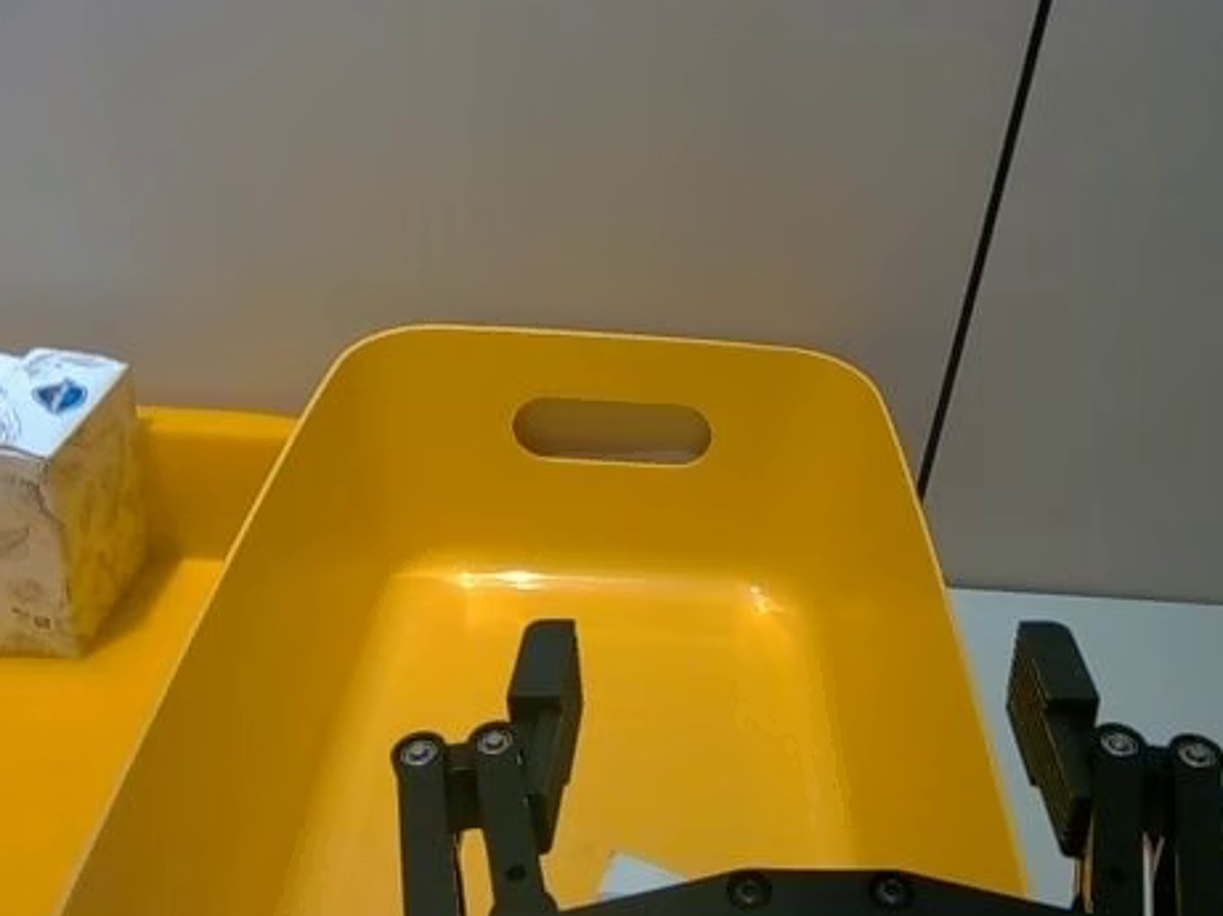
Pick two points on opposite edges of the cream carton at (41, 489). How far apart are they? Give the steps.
Physical size ~ 11.0 cm
Opposite edges: (31, 355), (54, 651)
Apparent size = sqrt((54 - 31)**2 + (651 - 355)**2) = 297 px
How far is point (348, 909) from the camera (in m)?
0.328
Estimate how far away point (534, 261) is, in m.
0.391
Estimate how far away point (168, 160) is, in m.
0.366
